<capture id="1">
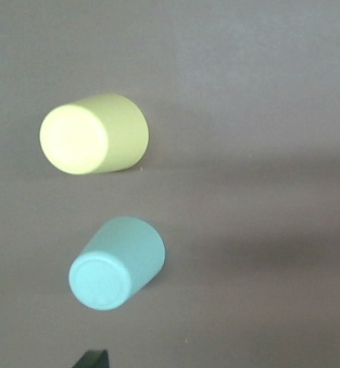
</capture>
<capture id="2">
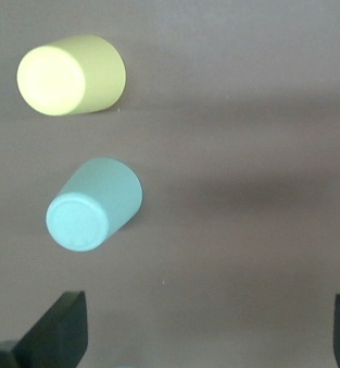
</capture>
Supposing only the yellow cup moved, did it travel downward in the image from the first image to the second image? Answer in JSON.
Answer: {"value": "no"}
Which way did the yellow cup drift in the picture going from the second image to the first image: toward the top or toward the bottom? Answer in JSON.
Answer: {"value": "toward the bottom"}
